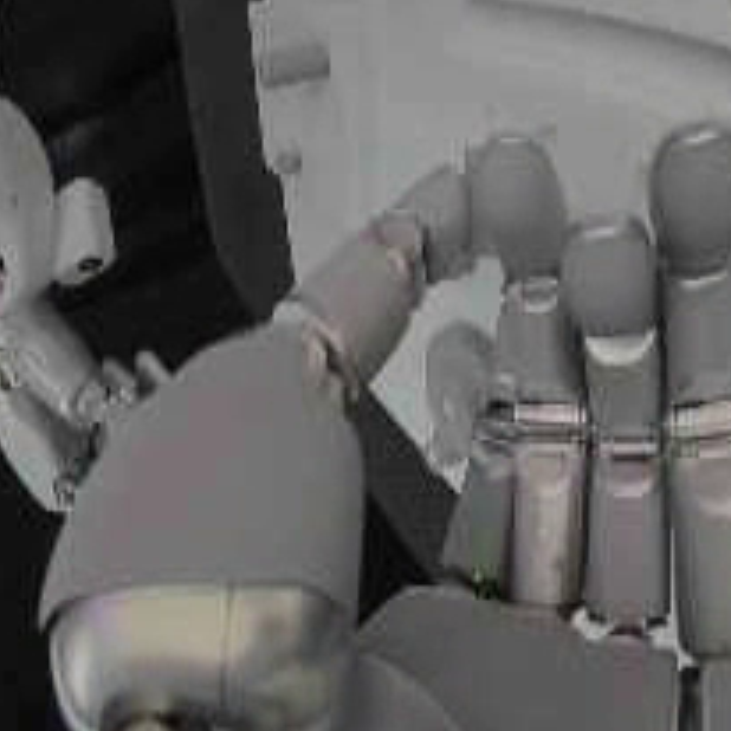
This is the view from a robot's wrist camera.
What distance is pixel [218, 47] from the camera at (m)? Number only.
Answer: 0.444
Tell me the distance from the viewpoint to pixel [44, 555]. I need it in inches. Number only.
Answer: 30.8
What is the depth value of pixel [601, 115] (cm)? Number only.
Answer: 11.9
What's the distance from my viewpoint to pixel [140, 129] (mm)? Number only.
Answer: 1060
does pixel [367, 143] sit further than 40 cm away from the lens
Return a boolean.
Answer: False
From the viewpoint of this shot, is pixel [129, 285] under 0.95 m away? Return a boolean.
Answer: False
